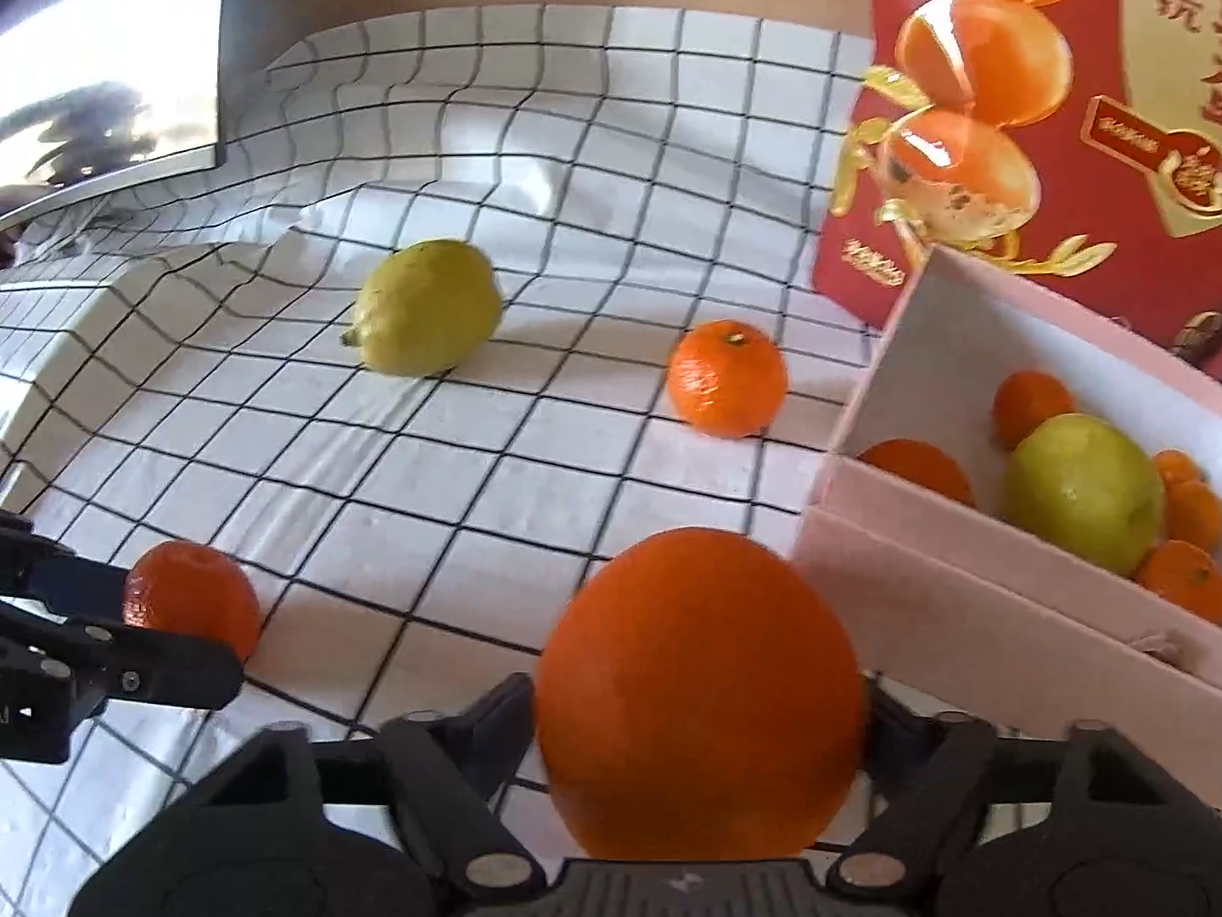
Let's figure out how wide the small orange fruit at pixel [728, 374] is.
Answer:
4.5 centimeters
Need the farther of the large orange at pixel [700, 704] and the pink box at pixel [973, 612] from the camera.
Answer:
The pink box
